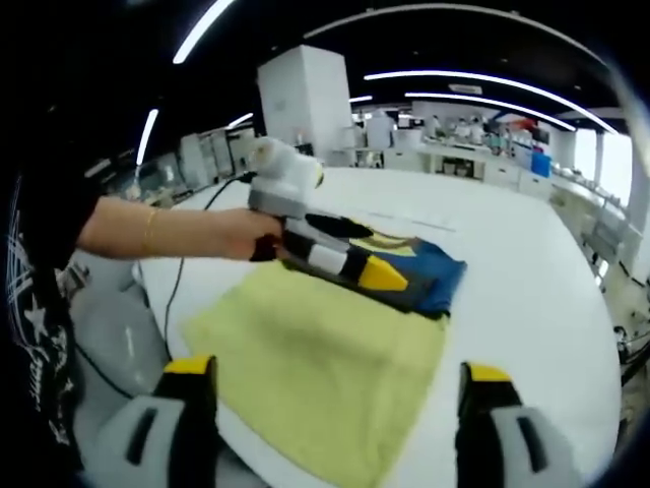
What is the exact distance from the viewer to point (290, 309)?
0.306 meters

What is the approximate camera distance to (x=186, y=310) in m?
0.336

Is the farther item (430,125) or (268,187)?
(430,125)

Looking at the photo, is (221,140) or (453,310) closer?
(453,310)

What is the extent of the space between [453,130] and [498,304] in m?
5.621

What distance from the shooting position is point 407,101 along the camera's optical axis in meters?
4.398

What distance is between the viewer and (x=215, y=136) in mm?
4403

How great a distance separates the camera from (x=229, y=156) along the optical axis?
488.1 centimetres

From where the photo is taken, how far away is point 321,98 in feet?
8.415

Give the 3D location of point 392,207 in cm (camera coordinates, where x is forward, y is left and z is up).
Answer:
(60.1, -17.3, 15.4)

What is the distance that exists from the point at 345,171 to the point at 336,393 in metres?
1.133

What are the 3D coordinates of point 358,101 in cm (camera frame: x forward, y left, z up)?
(485.5, -69.5, 454.7)

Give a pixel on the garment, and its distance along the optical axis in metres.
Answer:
(432,275), 0.328 metres

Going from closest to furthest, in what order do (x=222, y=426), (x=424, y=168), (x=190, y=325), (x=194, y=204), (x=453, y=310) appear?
(x=222, y=426)
(x=453, y=310)
(x=190, y=325)
(x=194, y=204)
(x=424, y=168)

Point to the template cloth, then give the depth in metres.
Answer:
(315, 356), 0.237 metres

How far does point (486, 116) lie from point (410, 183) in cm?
551.4

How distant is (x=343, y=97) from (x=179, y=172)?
169.84 inches

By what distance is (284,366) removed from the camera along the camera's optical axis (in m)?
0.230

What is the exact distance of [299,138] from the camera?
2.682 metres

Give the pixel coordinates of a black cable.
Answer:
(179, 278)
